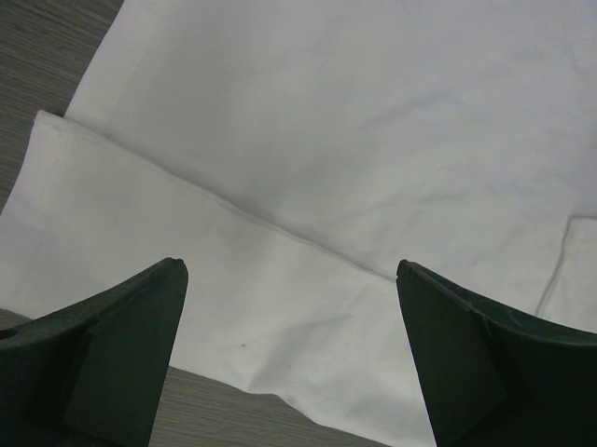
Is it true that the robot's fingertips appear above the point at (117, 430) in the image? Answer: yes
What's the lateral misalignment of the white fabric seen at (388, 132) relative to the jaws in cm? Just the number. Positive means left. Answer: -6.3
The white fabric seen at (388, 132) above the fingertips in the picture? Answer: yes
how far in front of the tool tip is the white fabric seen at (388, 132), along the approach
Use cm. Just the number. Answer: 12.0
